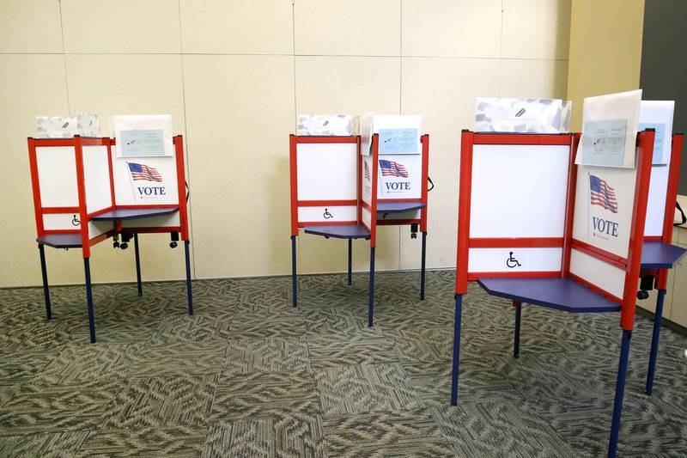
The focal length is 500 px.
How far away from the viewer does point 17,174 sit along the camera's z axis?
14.0ft

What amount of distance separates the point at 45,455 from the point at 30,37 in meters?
3.56

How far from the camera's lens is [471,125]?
4730mm

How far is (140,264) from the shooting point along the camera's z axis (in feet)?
14.7

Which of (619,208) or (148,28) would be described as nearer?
(619,208)

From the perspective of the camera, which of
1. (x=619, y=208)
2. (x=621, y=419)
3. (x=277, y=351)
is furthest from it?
(x=277, y=351)

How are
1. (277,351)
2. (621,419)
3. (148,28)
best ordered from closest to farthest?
(621,419)
(277,351)
(148,28)

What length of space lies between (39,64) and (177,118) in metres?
1.18

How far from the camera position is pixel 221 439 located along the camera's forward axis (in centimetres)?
212

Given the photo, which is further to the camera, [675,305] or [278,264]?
[278,264]

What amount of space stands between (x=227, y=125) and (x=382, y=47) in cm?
156

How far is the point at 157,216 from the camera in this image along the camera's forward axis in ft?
11.7

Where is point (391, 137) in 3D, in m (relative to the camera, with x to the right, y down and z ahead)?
(0.34, -0.65, 3.56)

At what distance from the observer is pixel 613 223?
1954 millimetres

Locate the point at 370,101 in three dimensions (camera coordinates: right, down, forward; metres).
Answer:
(0.25, -1.16, 4.56)

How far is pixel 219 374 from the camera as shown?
8.96 feet

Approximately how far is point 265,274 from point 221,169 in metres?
1.04

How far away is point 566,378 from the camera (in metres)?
2.66

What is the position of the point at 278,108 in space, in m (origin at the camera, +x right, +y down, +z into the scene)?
(-0.58, -1.07, 4.46)

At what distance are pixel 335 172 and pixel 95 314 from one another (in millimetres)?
2065

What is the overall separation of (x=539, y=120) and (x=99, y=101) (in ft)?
12.0

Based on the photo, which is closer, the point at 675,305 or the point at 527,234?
the point at 527,234

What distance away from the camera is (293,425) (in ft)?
7.30
